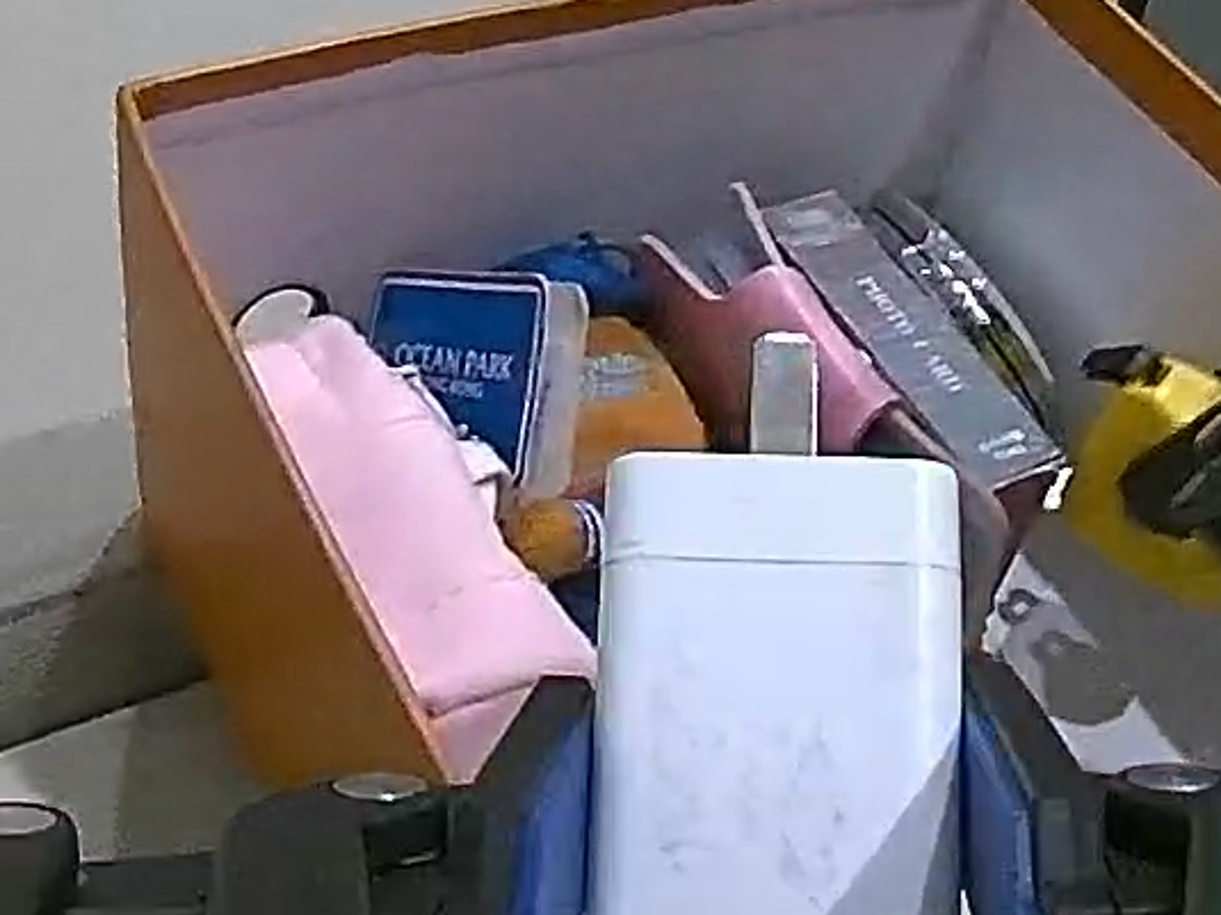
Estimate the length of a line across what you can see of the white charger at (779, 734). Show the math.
Actual span ≈ 3.0 cm
Edges: (596, 726), (958, 742)
Span in pixels = √((958 - 596)² + (742 - 726)²) = 362 px
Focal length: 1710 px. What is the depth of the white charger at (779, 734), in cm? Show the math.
Depth = focal length × actual span / span in pixels = 1710 × 3.0 / 362 = 14.2 cm
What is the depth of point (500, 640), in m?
0.243
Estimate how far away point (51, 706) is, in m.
0.329
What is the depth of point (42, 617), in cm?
33.0
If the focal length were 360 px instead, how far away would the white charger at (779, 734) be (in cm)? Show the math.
Depth = focal length × actual span / span in pixels = 360 × 3.0 / 362 = 3.0 cm
